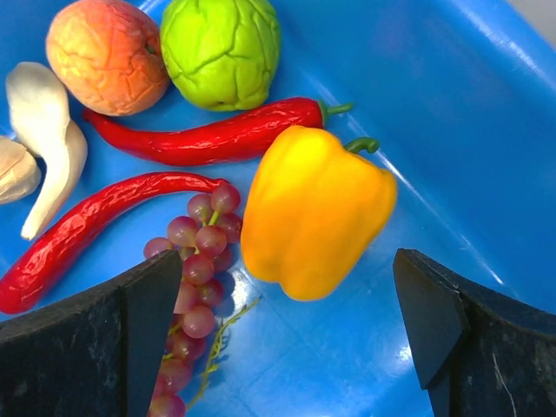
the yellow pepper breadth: 7 centimetres
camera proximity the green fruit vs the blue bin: the blue bin
